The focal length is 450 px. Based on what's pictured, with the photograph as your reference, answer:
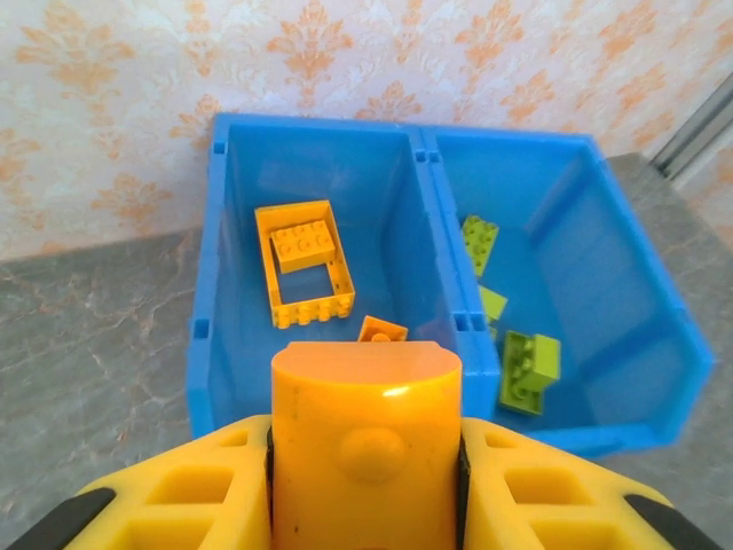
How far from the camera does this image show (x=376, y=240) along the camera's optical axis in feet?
1.368

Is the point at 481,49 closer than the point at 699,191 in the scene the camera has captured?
Yes

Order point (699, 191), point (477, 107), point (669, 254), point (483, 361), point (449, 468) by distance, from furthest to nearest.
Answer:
point (699, 191), point (669, 254), point (477, 107), point (483, 361), point (449, 468)

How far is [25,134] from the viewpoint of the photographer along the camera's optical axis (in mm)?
290

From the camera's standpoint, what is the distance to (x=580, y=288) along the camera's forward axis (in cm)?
37.6

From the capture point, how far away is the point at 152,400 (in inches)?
12.41

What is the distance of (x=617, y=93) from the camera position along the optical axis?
0.459 m

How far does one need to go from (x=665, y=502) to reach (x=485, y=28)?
1.186ft

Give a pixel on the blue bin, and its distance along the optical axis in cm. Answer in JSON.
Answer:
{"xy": [321, 124], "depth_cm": 33.4}

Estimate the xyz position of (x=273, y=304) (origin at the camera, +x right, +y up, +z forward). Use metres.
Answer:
(-0.070, -0.022, 0.361)

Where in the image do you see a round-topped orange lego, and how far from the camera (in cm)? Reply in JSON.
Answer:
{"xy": [367, 435], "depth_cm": 6.9}

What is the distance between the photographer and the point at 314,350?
0.088 m

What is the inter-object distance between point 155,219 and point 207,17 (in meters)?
0.178

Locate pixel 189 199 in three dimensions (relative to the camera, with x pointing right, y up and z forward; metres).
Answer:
(-0.146, 0.065, 0.381)

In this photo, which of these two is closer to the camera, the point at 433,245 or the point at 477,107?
the point at 433,245

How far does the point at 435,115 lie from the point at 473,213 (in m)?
0.098

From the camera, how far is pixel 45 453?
28.8cm

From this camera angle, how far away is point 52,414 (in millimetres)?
300

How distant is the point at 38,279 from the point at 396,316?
0.286 m
